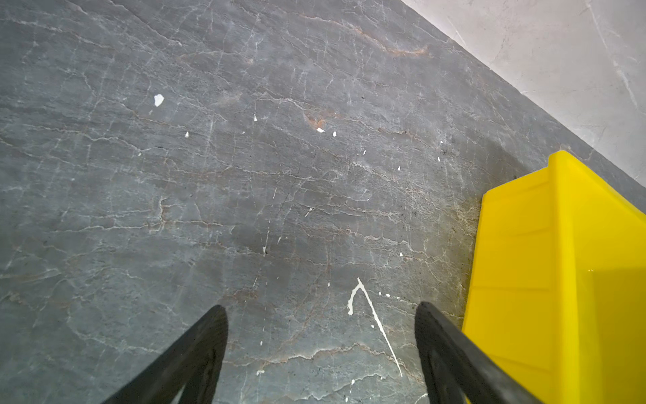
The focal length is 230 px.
> Camera-to-counter @ (x=245, y=175) range?
0.175 metres.
> What is the depth value of the bin @ (x=559, y=279)?
0.140 metres.
> Estimate depth: the spot at (x=87, y=211).
0.137 metres.
> Tell me the distance from the camera to the spot at (x=543, y=27).
0.316 metres.
> What distance separates the spot at (x=161, y=366) from the camera?
0.063 metres.
> What's the distance from my viewpoint to the spot at (x=455, y=291)?
0.202 metres.
> whether the spot at (x=150, y=91) is farther from the viewer than the spot at (x=65, y=148)
Yes.
> dist the bin @ (x=559, y=279) to the counter @ (x=245, y=175)?
0.219 metres.
